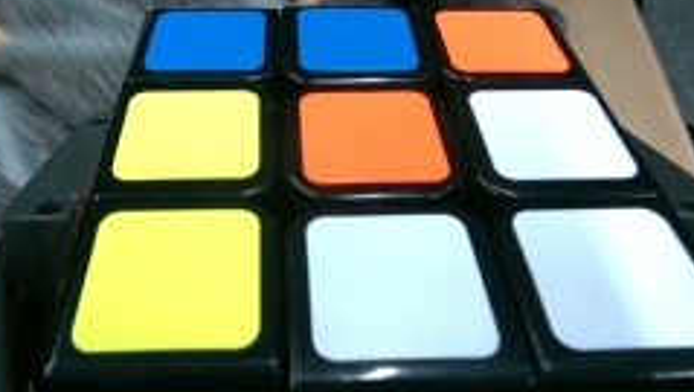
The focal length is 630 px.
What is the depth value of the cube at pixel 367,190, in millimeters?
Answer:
74 mm
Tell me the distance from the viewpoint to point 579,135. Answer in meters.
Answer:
0.082 m
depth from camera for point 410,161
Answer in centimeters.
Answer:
7.8 cm
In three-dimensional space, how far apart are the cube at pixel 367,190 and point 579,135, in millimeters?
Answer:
29 mm
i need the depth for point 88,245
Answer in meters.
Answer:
0.066 m
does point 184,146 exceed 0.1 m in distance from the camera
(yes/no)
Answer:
no
